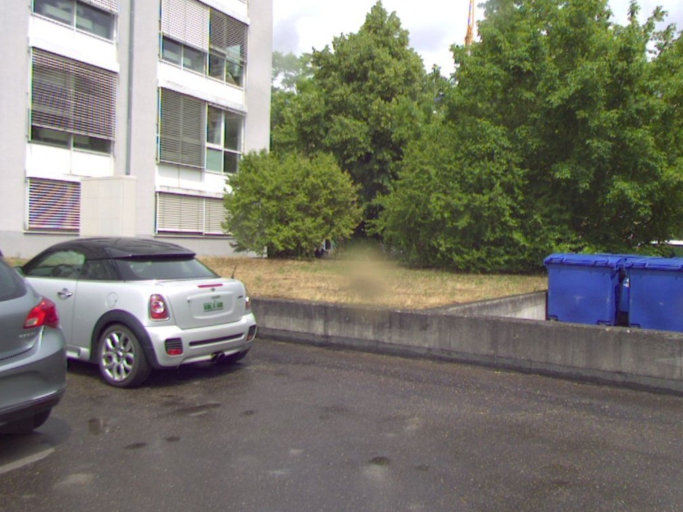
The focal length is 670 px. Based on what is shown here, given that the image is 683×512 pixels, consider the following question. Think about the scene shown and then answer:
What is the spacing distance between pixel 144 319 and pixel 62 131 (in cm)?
1312

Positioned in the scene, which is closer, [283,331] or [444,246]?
[283,331]

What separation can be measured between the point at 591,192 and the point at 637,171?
2657mm

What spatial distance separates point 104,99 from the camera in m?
18.7

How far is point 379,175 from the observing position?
108 ft

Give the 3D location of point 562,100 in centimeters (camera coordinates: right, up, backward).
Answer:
(484, 327, -1432)

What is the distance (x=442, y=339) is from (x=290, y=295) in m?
2.72

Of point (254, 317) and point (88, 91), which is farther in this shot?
point (88, 91)

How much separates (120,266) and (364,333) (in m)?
2.85

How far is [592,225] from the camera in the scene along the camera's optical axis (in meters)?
18.5

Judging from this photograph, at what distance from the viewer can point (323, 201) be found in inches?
738

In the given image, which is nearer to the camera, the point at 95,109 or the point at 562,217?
the point at 562,217

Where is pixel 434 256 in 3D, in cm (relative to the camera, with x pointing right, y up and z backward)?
(239, 0, -1703)

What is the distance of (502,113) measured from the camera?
1735cm

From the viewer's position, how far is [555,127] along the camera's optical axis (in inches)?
712

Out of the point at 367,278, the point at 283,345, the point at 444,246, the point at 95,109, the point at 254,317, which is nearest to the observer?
the point at 254,317

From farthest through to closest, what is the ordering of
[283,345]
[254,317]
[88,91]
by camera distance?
[88,91]
[283,345]
[254,317]

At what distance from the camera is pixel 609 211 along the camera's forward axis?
18734mm

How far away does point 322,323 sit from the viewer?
8310 millimetres

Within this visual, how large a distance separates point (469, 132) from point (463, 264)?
3.10m

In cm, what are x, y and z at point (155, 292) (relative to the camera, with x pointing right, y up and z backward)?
(-178, -33, -652)

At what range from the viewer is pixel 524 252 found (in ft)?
52.3

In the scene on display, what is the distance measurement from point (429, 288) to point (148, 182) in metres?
11.7
